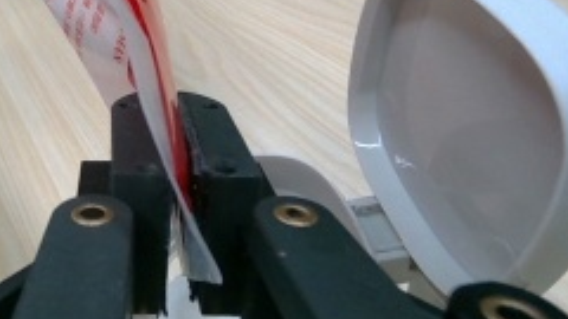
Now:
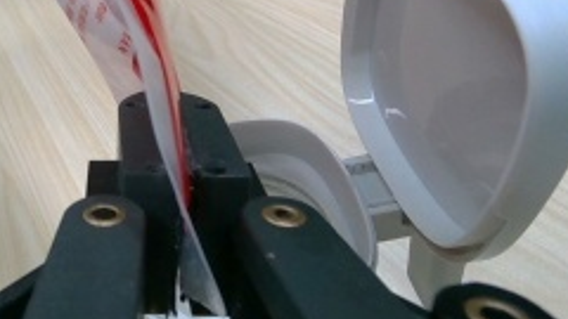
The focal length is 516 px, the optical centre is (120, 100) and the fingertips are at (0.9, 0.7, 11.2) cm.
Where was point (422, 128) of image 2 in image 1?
[431, 171]
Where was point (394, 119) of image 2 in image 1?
[401, 161]
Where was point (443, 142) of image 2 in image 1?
[452, 186]
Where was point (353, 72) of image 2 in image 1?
[360, 110]
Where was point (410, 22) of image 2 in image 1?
[422, 66]
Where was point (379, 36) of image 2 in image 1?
[388, 77]
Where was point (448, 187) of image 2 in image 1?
[459, 235]
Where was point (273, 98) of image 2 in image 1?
[265, 121]
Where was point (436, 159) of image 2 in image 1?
[446, 205]
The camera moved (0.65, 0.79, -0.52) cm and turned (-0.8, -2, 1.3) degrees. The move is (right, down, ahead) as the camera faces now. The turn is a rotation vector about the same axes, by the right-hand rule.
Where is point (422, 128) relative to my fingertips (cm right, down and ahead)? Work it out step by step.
Same point in image 1: (431, 171)
Lens distortion: small
Corrected for the turn = (431, 171) rotated by (0.8, 2, -1.3) degrees = (457, 158)
Disparity in x = 457 - 422 = 35 px
Pixels from centre = 457 - 120 = 337 px
Depth = (focal length * move right - pixels from centre * move ahead) / disparity = (516 * 0.65 - 337 * (-0.52)) / 35 = (335.4 - (-175.24)) / 35 = 510.64 / 35 = 14.6 cm
Right of the camera = (x - centre x) * depth / focal length = (422 - 120) * 14.6 / 516 = 8.5 cm
Down from the camera = (y - centre y) * depth / focal length = (128 - 100) * 14.6 / 516 = 0.8 cm
Offset = (right, down, depth) - fingertips = (8.5, 0.8, 14.6) - (0.9, 0.7, 11.2) = (7.6, 0.1, 3.4) cm
Is that point where the fingertips would close? no
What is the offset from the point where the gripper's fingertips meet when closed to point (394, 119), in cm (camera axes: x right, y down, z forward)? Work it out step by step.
Same point in image 1: (401, 161)
Lens distortion: small
Corrected for the turn = (401, 161) rotated by (0.8, 2, -1.3) degrees = (426, 148)
Disparity in x = 426 - 394 = 32 px
Pixels from centre = 426 - 120 = 306 px
Depth = (focal length * move right - pixels from centre * move ahead) / disparity = (516 * 0.65 - 306 * (-0.52)) / 32 = (335.4 - (-159.12)) / 32 = 494.52 / 32 = 15.5 cm
Right of the camera = (x - centre x) * depth / focal length = (394 - 120) * 15.5 / 516 = 8.2 cm
Down from the camera = (y - centre y) * depth / focal length = (119 - 100) * 15.5 / 516 = 0.6 cm
Offset = (right, down, depth) - fingertips = (8.2, 0.6, 15.5) - (0.9, 0.7, 11.2) = (7.3, -0.1, 4.3) cm
Is that point where the fingertips would close? no
